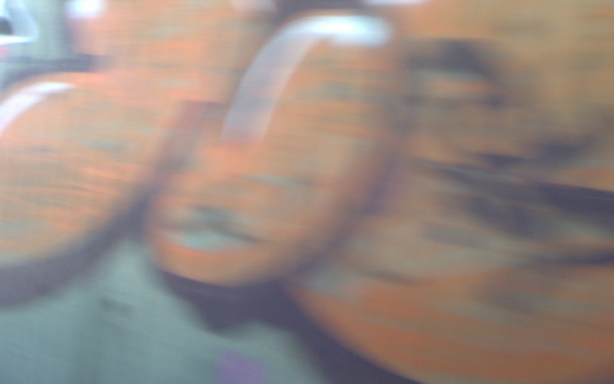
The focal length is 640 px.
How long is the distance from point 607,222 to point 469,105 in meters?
0.37

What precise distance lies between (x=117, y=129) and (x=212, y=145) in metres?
0.38

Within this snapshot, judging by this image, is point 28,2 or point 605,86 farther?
point 28,2

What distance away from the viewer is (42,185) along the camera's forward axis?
2190 mm

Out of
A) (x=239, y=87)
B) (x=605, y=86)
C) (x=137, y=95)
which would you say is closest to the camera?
(x=605, y=86)

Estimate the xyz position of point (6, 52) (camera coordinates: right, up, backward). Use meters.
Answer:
(-1.13, 0.50, -2.32)

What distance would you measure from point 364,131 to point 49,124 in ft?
4.02

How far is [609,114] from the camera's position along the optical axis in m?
1.32

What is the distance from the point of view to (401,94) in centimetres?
150

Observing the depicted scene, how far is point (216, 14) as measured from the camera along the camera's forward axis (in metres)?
1.84

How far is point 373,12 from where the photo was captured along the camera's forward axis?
1.50 meters

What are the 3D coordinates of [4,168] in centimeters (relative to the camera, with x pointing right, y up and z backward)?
(-111, 8, -229)

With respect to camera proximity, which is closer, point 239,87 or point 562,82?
point 562,82

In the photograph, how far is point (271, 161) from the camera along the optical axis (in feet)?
5.36

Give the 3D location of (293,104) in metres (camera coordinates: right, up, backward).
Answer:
(-0.03, 0.21, -1.61)

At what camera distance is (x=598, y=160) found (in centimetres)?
133

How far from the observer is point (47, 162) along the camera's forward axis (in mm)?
2187

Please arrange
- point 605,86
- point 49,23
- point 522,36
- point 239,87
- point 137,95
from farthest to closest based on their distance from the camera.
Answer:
point 49,23 → point 137,95 → point 239,87 → point 522,36 → point 605,86

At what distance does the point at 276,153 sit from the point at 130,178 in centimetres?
60

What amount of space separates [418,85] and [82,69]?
120 centimetres

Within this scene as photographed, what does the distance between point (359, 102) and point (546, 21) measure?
482mm

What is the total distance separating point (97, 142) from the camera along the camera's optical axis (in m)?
2.08

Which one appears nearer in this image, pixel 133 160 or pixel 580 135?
pixel 580 135
